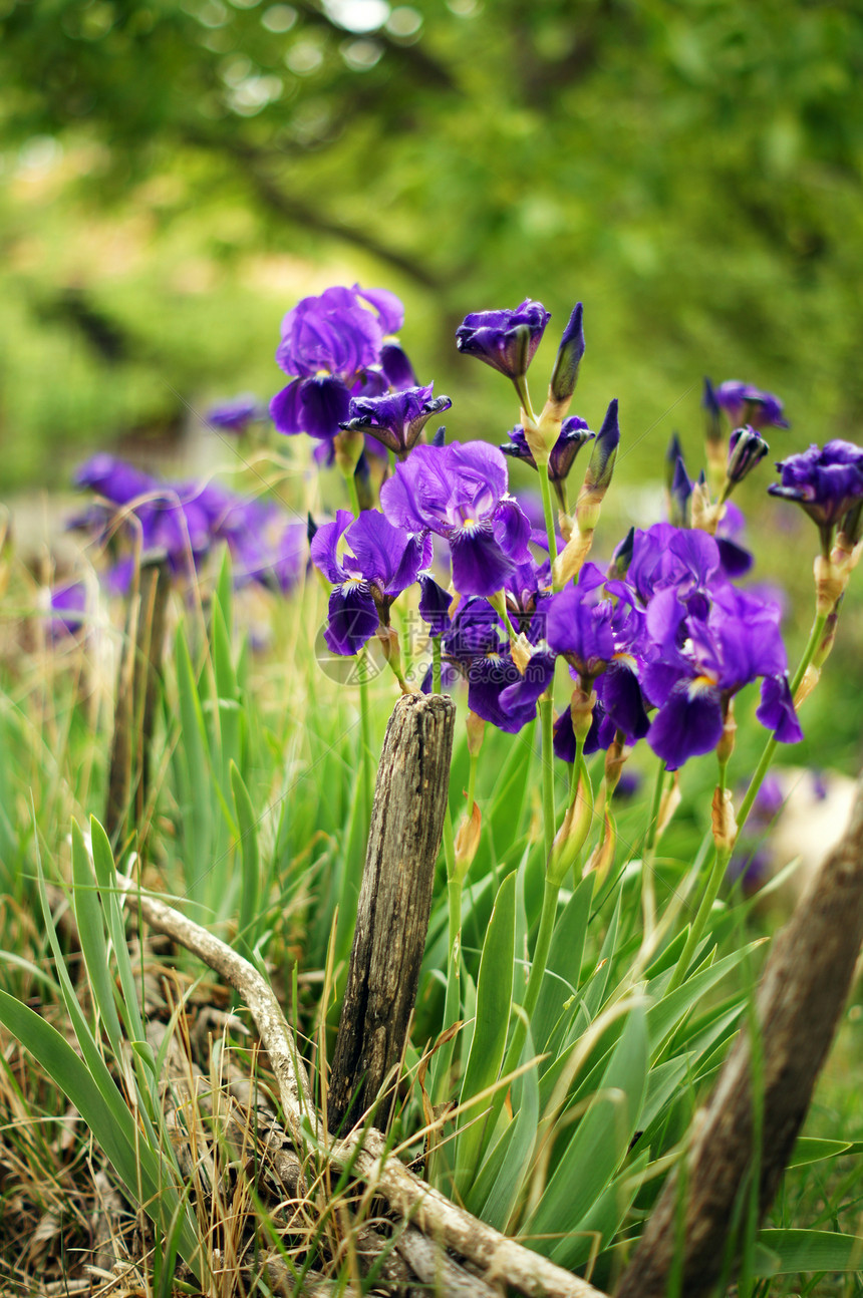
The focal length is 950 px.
I need to know: is the purple iris flower seen at (x=712, y=670) over 0.85m from the camera?
Answer: Nope.
Find the distance between the wooden stake seen at (x=393, y=905) and the purple iris flower seen at (x=712, y=670). Report lengths in m. Digits only.
Answer: 0.259
How much distance separates the camera from the wooden stake seen at (x=393, y=905) in m? Digits only.
Answer: 0.633
What's the distance from my viewpoint to point (x=381, y=982) in m? Digits only.
Answer: 0.641
Along the viewing direction, how far away is point (x=792, y=1075) in m? Digits only.
Answer: 0.491
